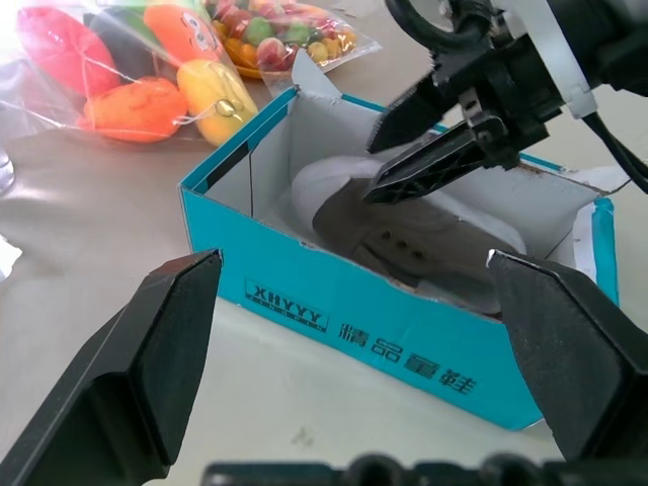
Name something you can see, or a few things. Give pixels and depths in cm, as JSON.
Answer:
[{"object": "grey shoe", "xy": [405, 233], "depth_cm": 23.8}]

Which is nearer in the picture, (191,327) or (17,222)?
(191,327)

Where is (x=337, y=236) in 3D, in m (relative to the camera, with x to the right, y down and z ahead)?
(0.009, -0.004, 0.248)

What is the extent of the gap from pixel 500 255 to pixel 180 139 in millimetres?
322

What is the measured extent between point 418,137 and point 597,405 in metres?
0.181

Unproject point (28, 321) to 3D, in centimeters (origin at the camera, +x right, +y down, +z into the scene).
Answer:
(-17.5, 4.7, 23.3)

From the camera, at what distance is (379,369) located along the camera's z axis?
9.02 inches

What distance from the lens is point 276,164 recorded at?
11.37 inches

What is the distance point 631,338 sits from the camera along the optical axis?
0.062 metres

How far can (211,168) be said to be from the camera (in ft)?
0.691

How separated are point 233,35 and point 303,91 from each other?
199 mm

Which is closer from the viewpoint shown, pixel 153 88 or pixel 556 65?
pixel 556 65

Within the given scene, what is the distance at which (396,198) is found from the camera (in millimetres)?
228

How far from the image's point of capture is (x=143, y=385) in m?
0.061

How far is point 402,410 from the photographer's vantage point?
0.217 metres

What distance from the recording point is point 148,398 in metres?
0.062

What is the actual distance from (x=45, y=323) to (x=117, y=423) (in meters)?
0.219

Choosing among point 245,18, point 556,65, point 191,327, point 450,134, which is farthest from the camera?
point 245,18
